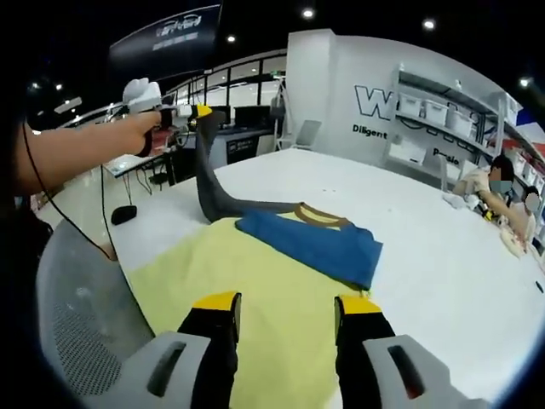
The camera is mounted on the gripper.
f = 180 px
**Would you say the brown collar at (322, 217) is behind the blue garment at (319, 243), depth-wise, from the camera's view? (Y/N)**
Y

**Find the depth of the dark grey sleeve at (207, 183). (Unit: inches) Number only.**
15.2

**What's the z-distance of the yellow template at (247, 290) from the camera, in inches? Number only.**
9.9

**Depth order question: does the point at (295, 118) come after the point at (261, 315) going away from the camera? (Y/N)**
Y

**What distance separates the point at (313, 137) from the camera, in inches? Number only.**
82.5

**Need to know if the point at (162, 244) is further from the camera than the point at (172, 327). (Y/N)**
Y

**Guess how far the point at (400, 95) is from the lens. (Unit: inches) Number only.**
53.8

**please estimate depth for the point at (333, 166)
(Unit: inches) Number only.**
34.0

